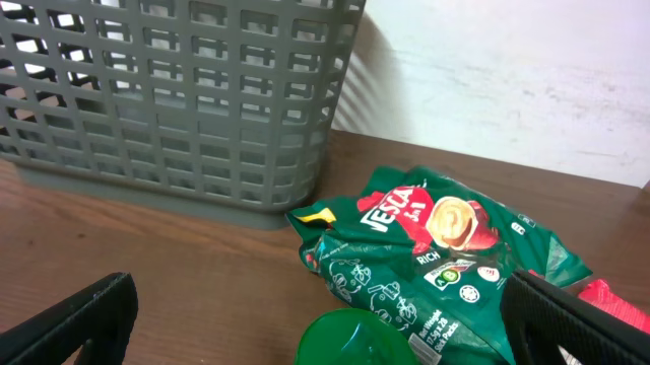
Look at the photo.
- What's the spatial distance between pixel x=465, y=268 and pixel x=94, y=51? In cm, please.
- That's roughly 32.2 centimeters.
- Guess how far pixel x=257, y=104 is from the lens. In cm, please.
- Pixel x=257, y=104 sits about 25.9 centimeters away.
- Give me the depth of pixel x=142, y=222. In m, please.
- Estimated at 0.345 meters.
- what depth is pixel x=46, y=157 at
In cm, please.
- That's 31.9 centimeters.
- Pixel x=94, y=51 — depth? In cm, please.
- Looks like 24.4 centimeters.
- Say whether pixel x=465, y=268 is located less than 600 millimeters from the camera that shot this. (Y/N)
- Y.
